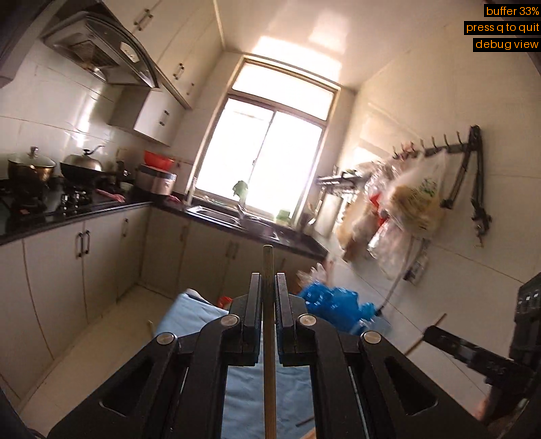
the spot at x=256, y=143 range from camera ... 2.04 meters.
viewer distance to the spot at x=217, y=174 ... 2.08 meters.
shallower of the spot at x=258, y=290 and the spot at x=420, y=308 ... The spot at x=258, y=290.
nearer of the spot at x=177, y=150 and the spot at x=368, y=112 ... The spot at x=368, y=112.
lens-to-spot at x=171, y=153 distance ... 1.87 meters.
